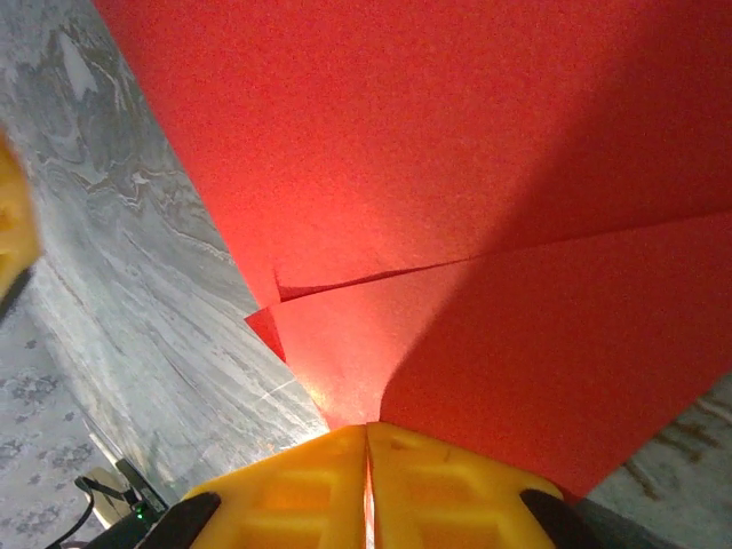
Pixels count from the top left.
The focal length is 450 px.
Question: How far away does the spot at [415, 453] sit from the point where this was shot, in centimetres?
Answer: Estimated at 7.5 cm.

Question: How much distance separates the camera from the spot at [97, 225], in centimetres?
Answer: Depth: 18.0 cm.

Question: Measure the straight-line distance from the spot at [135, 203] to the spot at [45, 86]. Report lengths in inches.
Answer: Around 2.4 in.

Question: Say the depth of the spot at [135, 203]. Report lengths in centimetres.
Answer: 14.0 cm from the camera.

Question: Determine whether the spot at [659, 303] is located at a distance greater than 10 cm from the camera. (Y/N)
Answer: N

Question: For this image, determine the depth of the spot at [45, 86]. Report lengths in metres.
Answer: It's roughly 0.156 m from the lens.

